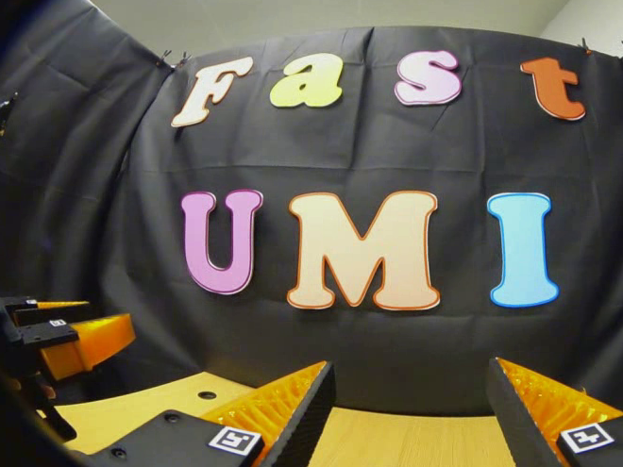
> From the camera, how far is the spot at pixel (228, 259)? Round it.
about 75 cm
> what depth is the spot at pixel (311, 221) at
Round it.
about 70 cm
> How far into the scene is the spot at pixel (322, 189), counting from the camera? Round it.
about 72 cm
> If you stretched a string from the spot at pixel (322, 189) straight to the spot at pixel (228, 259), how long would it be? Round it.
about 31 cm
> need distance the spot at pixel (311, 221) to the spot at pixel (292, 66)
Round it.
about 54 cm
